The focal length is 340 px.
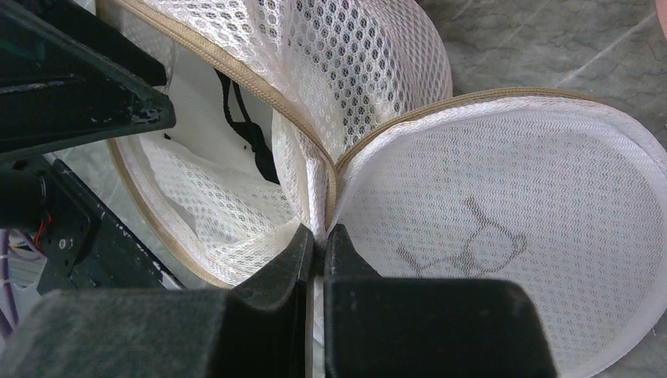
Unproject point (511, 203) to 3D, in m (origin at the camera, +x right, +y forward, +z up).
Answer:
(0.073, 0.145, -0.007)

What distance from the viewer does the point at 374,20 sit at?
0.134 meters

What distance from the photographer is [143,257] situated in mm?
308

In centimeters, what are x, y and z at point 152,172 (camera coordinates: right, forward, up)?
(-10.5, 19.1, 0.9)

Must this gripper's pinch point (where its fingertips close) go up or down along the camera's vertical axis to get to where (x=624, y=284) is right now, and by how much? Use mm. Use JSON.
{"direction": "down", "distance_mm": 25}

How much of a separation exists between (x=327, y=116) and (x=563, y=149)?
0.093 m

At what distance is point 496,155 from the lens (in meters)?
0.135

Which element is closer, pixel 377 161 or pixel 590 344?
pixel 377 161

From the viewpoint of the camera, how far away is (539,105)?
0.397 feet

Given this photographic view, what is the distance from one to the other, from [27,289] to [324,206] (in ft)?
1.429

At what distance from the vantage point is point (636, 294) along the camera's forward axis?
0.152 metres

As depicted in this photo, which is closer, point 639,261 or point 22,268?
point 639,261

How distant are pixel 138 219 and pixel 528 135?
1.066 feet

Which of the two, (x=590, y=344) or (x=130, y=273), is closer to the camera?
(x=590, y=344)

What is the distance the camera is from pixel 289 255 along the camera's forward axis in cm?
10.2

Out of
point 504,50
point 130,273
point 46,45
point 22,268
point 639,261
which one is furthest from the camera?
point 22,268

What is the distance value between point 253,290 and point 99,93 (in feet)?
0.378

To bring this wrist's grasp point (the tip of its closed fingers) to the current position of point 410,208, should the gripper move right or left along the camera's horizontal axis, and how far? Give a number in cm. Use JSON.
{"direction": "right", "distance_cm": 3.6}

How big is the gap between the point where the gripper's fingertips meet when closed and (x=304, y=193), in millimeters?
26

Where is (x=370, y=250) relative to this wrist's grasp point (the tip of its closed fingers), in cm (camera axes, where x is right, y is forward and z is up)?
(2.0, 0.2, -0.9)

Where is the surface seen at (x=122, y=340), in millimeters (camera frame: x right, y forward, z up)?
(-20, 30, -14)

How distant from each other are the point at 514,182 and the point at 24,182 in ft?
1.466

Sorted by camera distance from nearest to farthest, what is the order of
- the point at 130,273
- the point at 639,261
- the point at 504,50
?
1. the point at 639,261
2. the point at 504,50
3. the point at 130,273

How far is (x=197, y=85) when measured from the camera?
191 mm

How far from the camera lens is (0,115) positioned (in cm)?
12.2

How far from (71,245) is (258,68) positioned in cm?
35.0

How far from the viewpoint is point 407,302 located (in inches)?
1.28
